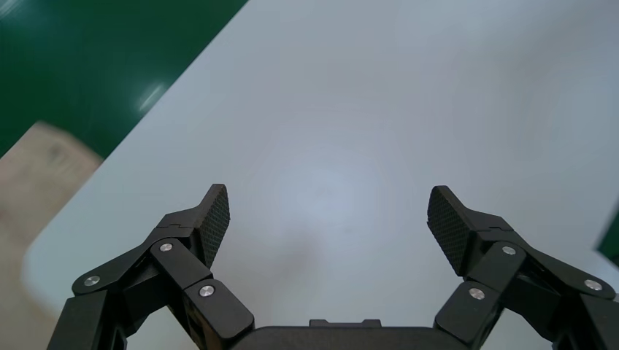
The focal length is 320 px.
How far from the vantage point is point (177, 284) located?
0.09m

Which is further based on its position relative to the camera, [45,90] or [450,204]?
[45,90]

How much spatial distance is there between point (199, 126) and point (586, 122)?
53.6cm

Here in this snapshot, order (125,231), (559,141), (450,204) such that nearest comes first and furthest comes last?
(450,204) → (125,231) → (559,141)

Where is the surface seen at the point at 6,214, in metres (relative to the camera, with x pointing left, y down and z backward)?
(0.315, 0.037, -0.327)

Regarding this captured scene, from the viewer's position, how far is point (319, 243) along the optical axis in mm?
366

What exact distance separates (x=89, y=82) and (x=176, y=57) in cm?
9.7

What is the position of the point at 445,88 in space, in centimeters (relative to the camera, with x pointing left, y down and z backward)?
(-17.7, -11.9, -41.4)

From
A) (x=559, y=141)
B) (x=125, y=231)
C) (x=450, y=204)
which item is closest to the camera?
(x=450, y=204)

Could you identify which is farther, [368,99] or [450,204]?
[368,99]

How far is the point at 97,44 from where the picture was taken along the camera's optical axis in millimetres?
360

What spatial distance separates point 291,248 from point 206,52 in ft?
0.80

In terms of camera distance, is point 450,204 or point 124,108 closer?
point 450,204

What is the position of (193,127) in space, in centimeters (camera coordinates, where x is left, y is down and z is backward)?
(12.8, -5.6, -34.7)

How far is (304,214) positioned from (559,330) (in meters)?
0.28

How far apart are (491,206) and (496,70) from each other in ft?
0.61

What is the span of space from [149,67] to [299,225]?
0.26m

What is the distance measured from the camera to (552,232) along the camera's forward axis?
1.425 ft

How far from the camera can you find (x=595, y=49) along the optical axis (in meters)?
0.47

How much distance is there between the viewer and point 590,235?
0.45 metres

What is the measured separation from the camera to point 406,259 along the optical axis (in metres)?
0.39

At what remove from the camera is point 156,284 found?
10.2 cm

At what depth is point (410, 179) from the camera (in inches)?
15.55
